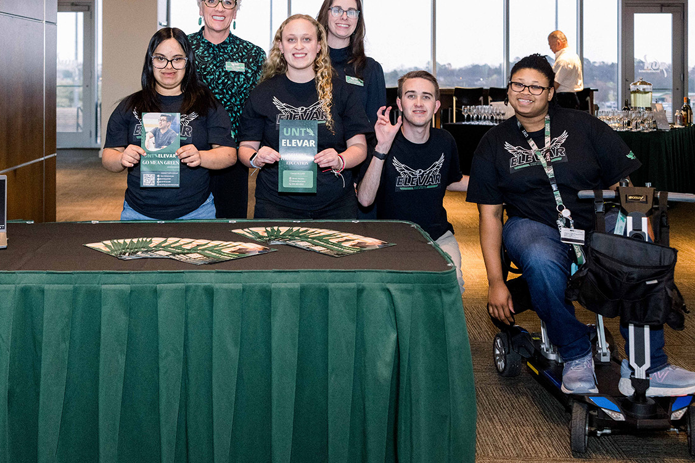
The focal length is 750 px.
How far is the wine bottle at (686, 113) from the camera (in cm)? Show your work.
Opposite edges: (685, 96), (688, 126)
Actual size ~ 30.7 cm
Size in the image = sqrt((688 - 685)**2 + (126 - 96)**2) = 30 px
Depth = focal length * actual size / size in the image = 750 * 30.7 / 30 = 767.5 cm
